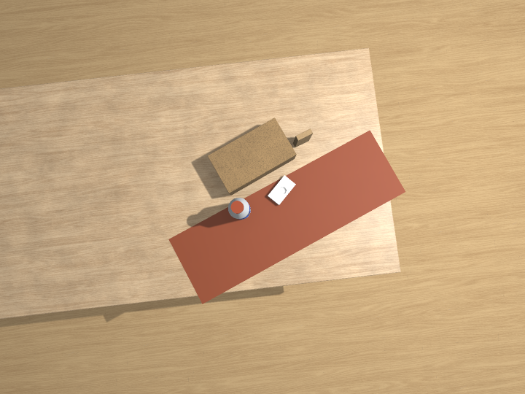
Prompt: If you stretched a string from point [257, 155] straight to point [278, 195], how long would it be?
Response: 0.128 meters

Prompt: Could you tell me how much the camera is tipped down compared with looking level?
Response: 85 deg

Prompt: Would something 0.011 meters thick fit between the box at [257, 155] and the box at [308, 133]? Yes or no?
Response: yes

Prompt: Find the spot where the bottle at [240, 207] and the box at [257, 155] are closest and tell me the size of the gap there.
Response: 0.023 meters

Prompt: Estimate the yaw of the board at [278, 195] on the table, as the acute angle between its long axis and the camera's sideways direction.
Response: 51 deg

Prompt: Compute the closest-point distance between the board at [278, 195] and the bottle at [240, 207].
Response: 0.057 meters

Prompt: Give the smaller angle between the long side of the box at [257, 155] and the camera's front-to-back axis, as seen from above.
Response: 60 deg

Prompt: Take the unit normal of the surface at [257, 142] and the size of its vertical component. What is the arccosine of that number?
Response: 0 deg

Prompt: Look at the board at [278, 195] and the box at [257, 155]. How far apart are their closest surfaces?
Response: 0.026 meters

